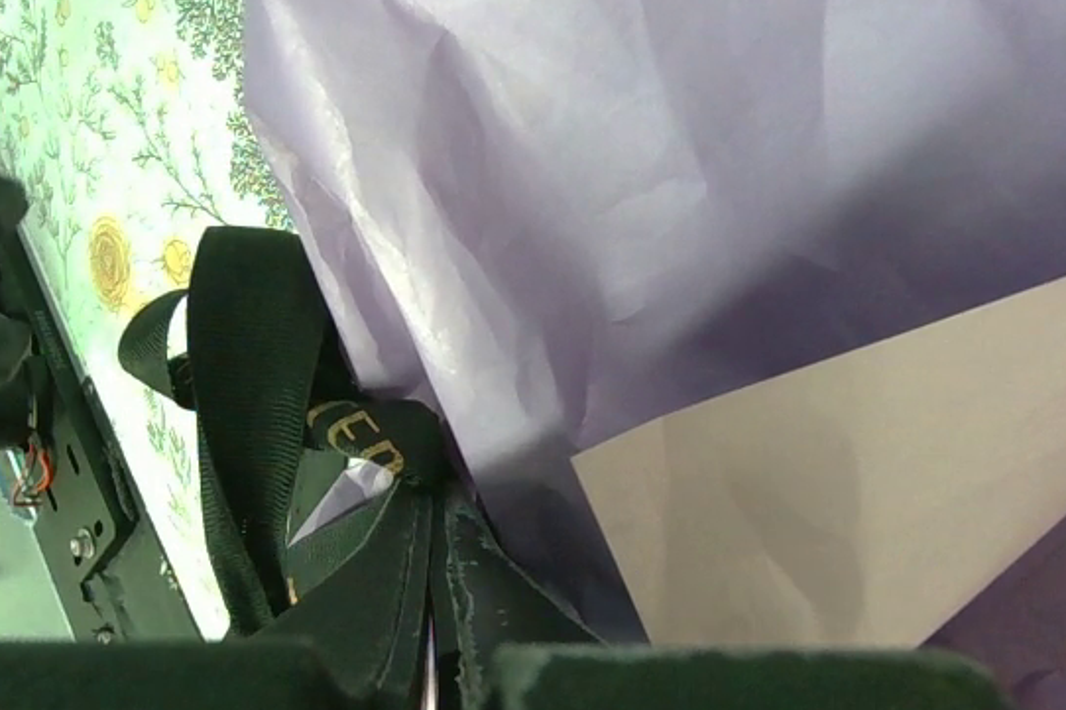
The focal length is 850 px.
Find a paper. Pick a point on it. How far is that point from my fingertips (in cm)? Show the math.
Where the fingertips would meet: at (434, 496), depth ≈ 14.9 cm
Paper: at (827, 500), depth ≈ 7.4 cm
Ahead = object depth − fingertip depth = 7.4 − 14.9 = -7.5 cm
Right of the fingertips ≈ 3.5 cm
Down from the fingertips ≈ -0.9 cm
Total distance = √(ahead² + right² + down²) = √((-7.5)² + 3.5² + (-0.9)²) = 8.3 cm
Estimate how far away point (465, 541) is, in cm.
10.7
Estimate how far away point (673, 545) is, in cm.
8.0
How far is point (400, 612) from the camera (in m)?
0.09
